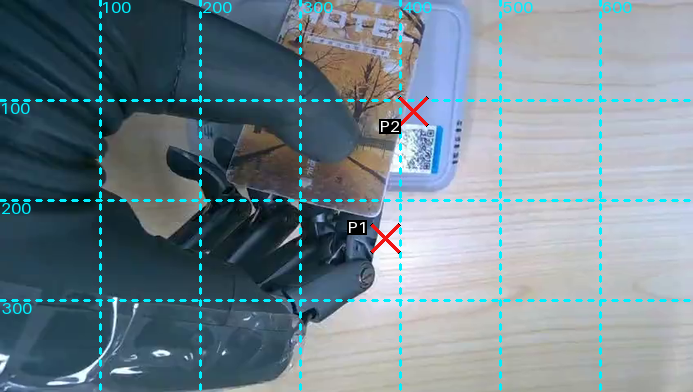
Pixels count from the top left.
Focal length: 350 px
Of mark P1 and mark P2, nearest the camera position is mark P2.
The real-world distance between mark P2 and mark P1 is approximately 7.4 cm.
